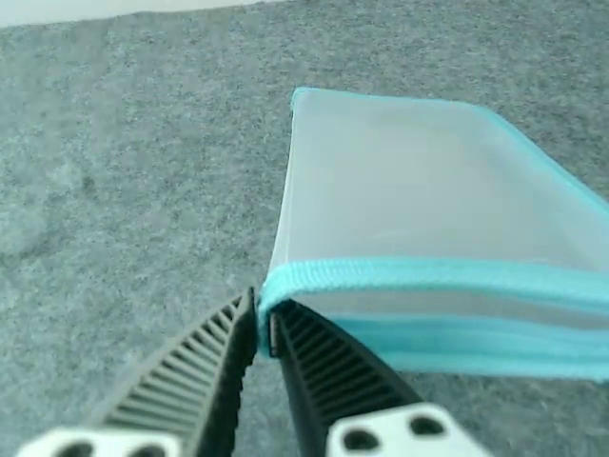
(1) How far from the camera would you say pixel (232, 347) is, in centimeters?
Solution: Around 10.1 centimeters.
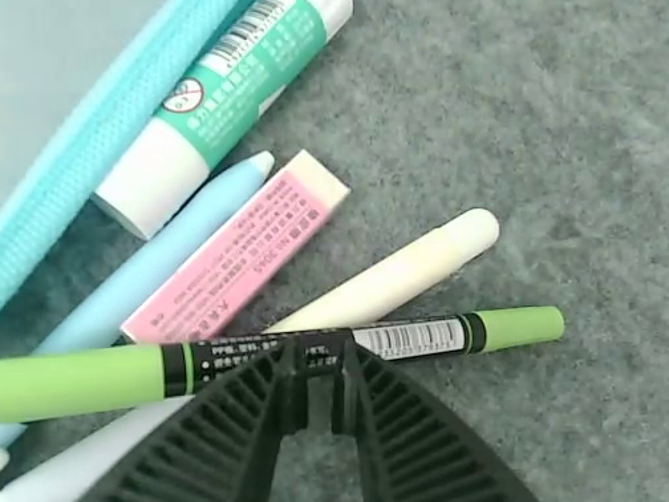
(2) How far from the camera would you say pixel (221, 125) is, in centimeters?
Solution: Around 14.6 centimeters.
